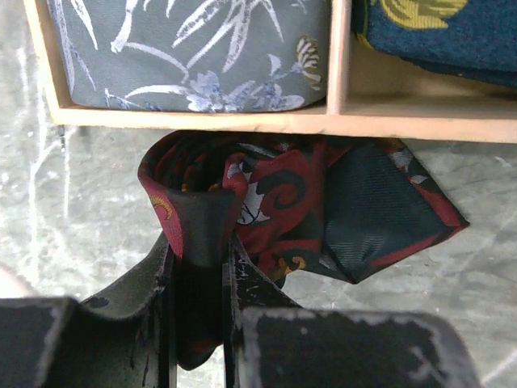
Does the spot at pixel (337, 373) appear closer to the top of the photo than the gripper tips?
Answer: No.
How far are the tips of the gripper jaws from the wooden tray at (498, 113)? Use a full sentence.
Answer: The wooden tray lies roughly 107 millimetres from the fingertips.
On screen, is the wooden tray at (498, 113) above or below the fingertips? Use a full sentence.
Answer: In the image, the wooden tray at (498, 113) is above the fingertips.
